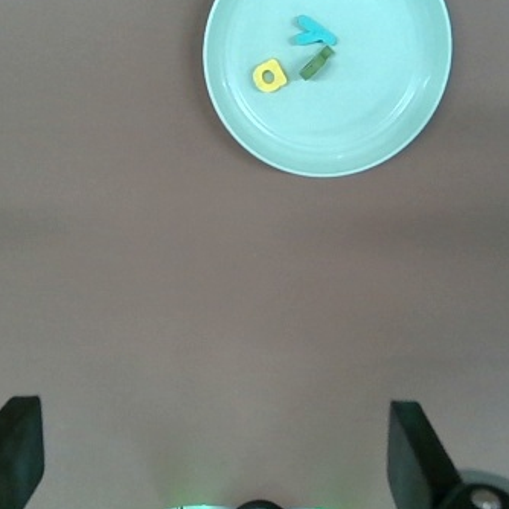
Along the gripper's pointing direction, how far is the fingertip plane from the blue plate at (342, 121)?
a. 27.1 inches
b. 14.1 inches
c. 7.4 inches
b.
you need to point at the blue plate at (342, 121) - up or down in your camera picture?
a. up
b. down
a.
If you want to line up with the blue plate at (342, 121), is it a left or a right move?
a. left
b. right
b.
